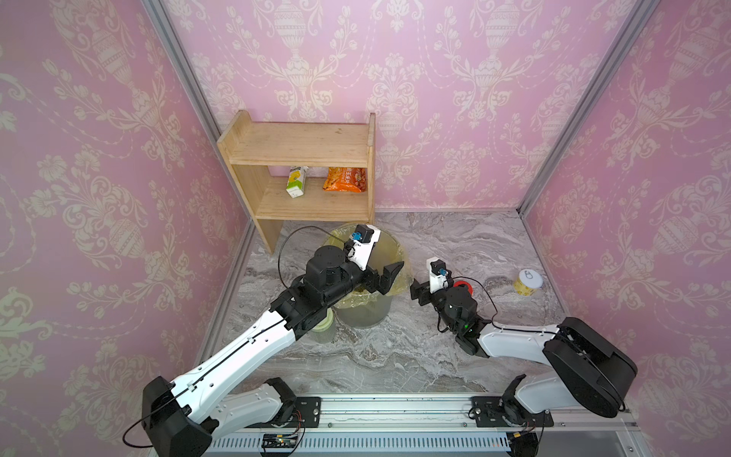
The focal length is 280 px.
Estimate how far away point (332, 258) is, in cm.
51.6
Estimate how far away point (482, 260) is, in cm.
106.8
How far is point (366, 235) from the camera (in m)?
0.563
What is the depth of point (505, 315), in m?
0.931
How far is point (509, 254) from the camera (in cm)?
108.5
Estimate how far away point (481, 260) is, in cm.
106.9
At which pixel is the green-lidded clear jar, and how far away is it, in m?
(324, 332), 0.763 m
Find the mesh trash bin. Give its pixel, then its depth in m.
(363, 307), 0.676 m
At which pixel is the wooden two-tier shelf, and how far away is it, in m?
(265, 197), 0.979 m
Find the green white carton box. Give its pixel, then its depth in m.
(295, 187), 0.941 m
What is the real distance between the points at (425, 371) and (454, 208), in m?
0.715
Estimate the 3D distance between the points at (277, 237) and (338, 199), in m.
0.337
